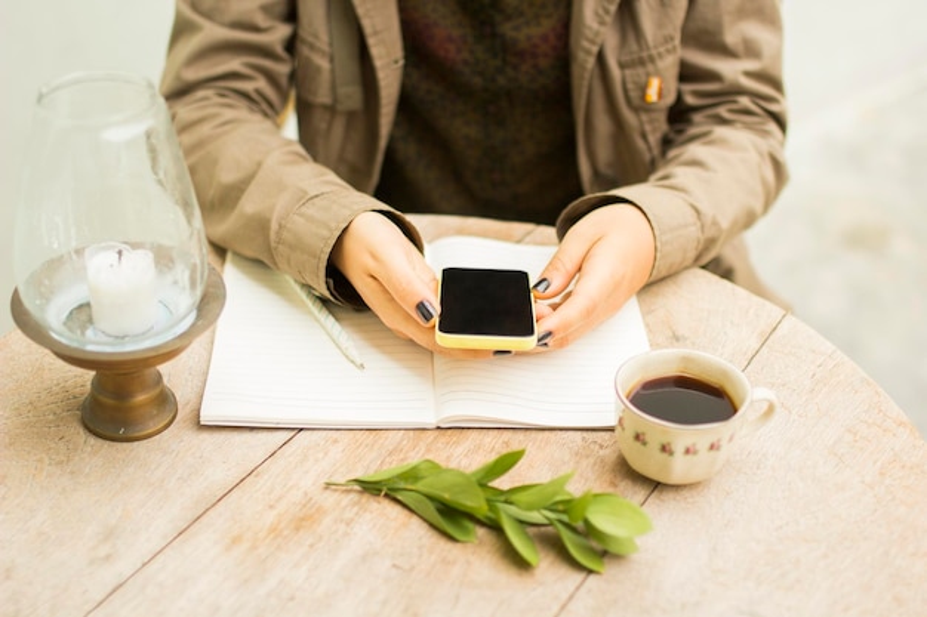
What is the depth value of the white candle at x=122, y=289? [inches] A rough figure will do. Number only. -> 37
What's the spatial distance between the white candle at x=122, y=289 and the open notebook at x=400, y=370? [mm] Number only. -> 210
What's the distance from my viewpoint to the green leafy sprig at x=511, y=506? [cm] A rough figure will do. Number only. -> 92
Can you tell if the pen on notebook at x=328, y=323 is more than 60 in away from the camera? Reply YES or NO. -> NO
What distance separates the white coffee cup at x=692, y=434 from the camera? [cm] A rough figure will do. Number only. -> 92
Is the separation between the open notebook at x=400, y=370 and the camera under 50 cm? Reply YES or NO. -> NO
